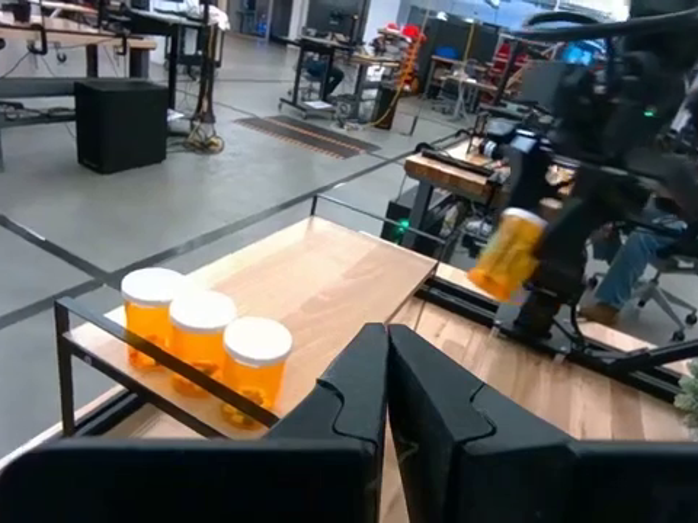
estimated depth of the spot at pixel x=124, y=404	46.3cm
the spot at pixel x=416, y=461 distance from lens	7.7cm
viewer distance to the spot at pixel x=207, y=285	48.0cm
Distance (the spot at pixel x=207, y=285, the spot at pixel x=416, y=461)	43.2cm
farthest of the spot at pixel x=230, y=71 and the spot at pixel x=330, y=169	The spot at pixel x=230, y=71
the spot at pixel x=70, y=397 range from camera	40.0cm
